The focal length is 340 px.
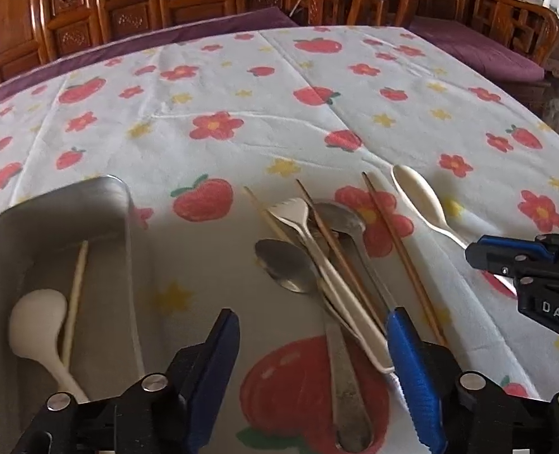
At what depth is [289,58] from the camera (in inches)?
18.18

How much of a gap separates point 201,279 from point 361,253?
0.346 feet

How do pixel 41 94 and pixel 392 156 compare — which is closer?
pixel 392 156

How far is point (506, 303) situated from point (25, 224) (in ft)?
1.132

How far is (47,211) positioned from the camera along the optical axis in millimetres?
203

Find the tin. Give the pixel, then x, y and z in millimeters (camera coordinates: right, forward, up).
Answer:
[52,208], at (-160, 203, 13)

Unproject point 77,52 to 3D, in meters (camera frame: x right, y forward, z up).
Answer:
(-0.732, 0.948, 0.608)

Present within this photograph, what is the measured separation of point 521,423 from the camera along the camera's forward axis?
0.181 ft

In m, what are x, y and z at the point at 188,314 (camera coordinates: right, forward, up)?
(-0.056, 0.199, -0.053)

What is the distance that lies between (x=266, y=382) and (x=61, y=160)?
309mm

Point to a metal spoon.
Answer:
[343, 353]

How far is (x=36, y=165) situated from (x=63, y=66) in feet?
2.661

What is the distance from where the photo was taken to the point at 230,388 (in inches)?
6.67

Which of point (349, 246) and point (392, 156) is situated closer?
point (349, 246)

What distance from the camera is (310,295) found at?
8.18 inches

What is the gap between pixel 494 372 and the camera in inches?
6.46

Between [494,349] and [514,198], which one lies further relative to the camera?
[514,198]

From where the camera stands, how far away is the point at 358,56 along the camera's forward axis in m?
0.474

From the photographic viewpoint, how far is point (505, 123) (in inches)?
14.17
